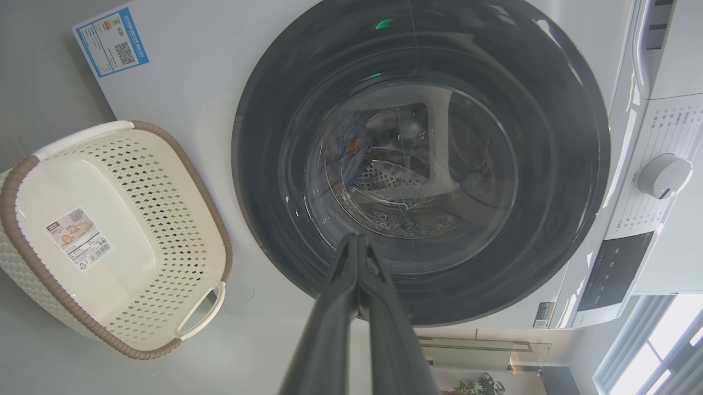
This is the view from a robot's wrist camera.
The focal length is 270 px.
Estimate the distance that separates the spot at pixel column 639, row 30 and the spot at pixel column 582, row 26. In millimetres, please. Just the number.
54

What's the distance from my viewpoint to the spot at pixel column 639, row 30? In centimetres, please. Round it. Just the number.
25

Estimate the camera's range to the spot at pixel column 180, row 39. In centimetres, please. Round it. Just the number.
31

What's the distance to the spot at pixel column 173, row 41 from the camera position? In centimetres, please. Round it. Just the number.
31

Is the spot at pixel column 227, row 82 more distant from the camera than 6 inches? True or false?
true

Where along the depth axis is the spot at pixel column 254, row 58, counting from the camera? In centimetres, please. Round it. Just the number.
31

